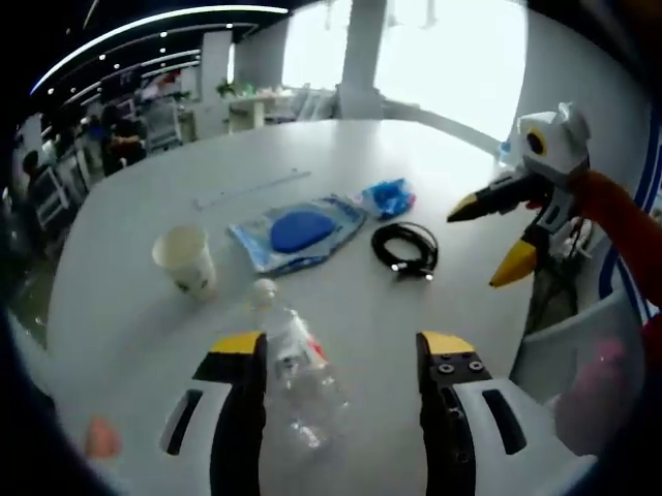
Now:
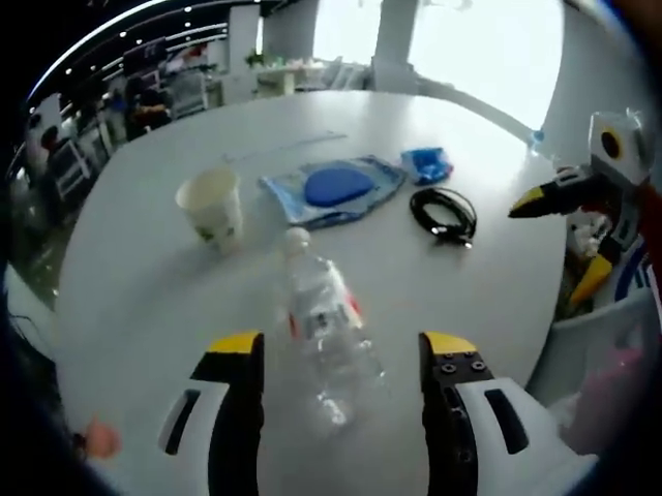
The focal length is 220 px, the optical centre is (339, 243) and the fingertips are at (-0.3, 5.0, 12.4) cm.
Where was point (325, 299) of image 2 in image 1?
[290, 345]
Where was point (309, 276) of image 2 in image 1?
[276, 325]
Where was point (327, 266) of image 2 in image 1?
[291, 315]
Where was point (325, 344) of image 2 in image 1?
[293, 383]
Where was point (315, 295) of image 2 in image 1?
[281, 342]
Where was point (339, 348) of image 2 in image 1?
[307, 384]
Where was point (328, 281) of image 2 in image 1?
[292, 329]
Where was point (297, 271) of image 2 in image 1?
[265, 321]
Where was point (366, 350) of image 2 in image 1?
[330, 386]
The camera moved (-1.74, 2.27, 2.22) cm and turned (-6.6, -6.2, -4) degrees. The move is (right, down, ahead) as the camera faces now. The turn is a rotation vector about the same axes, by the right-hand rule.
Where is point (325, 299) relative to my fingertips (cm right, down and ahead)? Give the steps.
Match in image 1: (290, 345)
Lens distortion: too large to triangulate
Depth ~ 15.1 cm
Right of the camera = (x - centre x) * depth / focal length = (325 - 339) * 15.1 / 220 = -1.0 cm
Down from the camera = (y - centre y) * depth / focal length = (299 - 243) * 15.1 / 220 = 3.8 cm
From the fingertips = (right, down, depth) - fingertips = (-1.0, 3.8, 15.1) - (-0.3, 5.0, 12.4) = (-0.7, -1.2, 2.7) cm
Between the fingers? no
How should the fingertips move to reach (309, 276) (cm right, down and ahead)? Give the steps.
Match in image 1: (276, 325)
Lens distortion: too large to triangulate
Depth ~ 16.8 cm
Right of the camera = (x - centre x) * depth / focal length = (309 - 339) * 16.8 / 220 = -2.3 cm
Down from the camera = (y - centre y) * depth / focal length = (276 - 243) * 16.8 / 220 = 2.5 cm
From the fingertips = (right, down, depth) - fingertips = (-2.3, 2.5, 16.8) - (-0.3, 5.0, 12.4) = (-2.0, -2.5, 4.4) cm
Between the fingers? no
